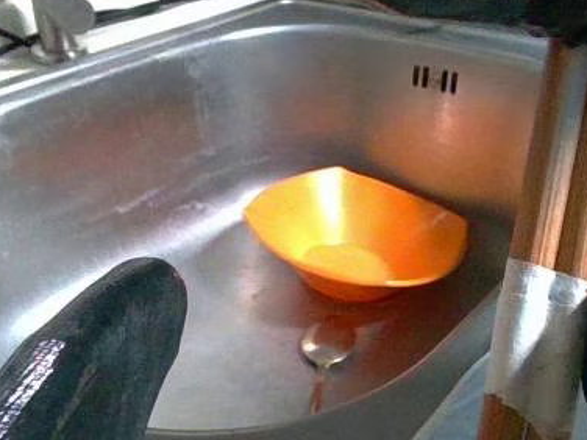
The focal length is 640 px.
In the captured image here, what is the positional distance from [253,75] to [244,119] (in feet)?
0.139

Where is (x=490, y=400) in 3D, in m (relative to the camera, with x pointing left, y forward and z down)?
(-0.031, 0.097, 0.028)

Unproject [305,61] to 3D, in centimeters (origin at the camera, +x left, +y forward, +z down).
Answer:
(-1.2, 62.2, -15.2)

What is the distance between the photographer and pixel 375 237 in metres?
0.605

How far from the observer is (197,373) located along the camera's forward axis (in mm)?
462

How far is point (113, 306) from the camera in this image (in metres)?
0.084

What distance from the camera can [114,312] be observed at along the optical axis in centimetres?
8.3

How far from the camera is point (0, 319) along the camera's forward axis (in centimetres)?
45.3

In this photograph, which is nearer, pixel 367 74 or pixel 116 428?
pixel 116 428

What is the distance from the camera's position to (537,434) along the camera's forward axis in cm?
9.3

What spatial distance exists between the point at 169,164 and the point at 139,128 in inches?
1.95

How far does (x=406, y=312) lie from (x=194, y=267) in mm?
190

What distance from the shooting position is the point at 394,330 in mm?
506

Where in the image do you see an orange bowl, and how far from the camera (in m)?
(358, 230), 0.607 m

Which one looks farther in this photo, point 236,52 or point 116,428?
point 236,52

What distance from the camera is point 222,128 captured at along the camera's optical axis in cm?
61.8

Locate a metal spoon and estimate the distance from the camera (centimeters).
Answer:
[327,350], 48.9 centimeters

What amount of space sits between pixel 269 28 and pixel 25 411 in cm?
58.1

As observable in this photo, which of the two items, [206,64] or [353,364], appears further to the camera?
[206,64]
